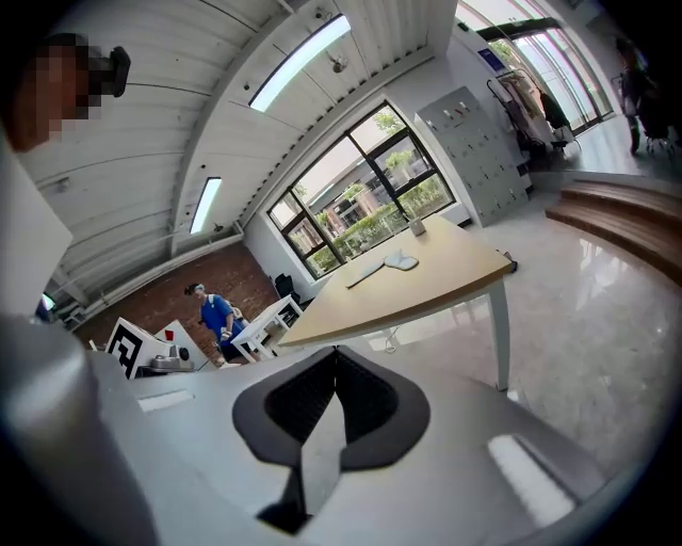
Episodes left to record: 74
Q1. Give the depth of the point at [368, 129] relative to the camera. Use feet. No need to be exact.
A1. 8

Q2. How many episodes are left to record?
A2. There are 74 episodes left to record.

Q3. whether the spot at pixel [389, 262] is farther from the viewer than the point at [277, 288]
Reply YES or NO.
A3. NO.

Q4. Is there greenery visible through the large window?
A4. Yes, green plants are visible outside the window.

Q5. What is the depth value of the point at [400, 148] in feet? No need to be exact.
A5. 8

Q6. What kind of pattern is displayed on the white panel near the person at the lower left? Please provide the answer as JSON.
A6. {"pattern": "black and white blocky square marker"}

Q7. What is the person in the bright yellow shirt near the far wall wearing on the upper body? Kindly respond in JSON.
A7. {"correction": "The shirt is blue, not bright yellow", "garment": "blue shirt"}

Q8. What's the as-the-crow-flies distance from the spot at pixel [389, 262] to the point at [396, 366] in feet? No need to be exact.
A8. 3

